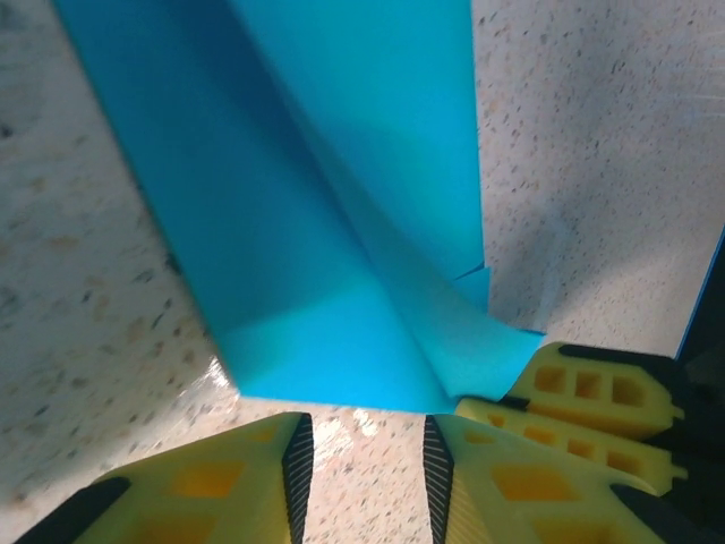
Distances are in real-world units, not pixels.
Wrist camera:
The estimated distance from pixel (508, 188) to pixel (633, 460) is 10 centimetres.
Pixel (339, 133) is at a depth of 10 centimetres.
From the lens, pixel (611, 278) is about 27 centimetres away.
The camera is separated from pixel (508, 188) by 16 centimetres.
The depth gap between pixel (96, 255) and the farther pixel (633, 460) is 5 centimetres.
